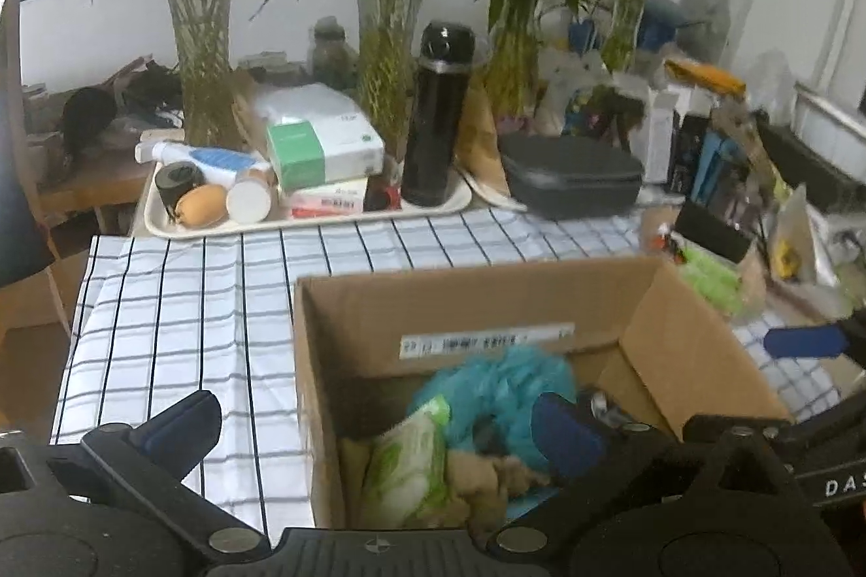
Compared with the right side of the image, does the left side show less or more of the cardboard box seen at column 636, row 334?
=> Less.
Measured horizontally, which side edge of the photo is a longer distance from the cardboard box seen at column 636, row 334: left or right?
=> Left.
